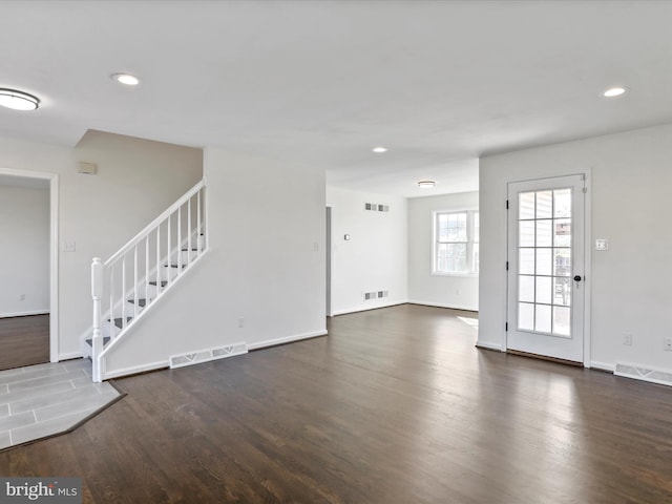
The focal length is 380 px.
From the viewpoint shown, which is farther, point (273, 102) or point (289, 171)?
point (289, 171)

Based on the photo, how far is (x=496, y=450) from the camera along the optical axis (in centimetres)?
252

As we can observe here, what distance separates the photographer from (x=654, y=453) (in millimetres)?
2496

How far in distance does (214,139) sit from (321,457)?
347 cm

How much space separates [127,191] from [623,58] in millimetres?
5361

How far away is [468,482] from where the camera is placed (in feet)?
7.17

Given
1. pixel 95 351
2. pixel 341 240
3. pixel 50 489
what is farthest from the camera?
pixel 341 240

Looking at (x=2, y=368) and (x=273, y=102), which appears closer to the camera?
(x=273, y=102)

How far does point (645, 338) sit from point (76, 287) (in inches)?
251

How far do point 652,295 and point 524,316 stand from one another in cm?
129

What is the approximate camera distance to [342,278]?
7.74 m

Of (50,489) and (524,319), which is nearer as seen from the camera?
(50,489)

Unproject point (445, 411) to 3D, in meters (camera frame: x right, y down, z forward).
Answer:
(0.90, 1.30, 3.14)

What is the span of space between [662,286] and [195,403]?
4595 mm

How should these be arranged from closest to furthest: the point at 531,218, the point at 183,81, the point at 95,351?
1. the point at 183,81
2. the point at 95,351
3. the point at 531,218

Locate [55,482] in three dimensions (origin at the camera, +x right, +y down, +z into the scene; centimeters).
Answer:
(-161, 132, 220)

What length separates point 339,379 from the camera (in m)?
3.93

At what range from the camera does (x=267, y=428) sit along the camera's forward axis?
285 cm

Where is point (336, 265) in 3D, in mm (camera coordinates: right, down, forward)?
(10, 260, 7613)

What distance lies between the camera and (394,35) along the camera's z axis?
85.7 inches

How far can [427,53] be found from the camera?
7.82ft

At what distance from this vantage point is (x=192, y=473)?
2295mm

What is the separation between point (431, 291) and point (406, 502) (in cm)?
706
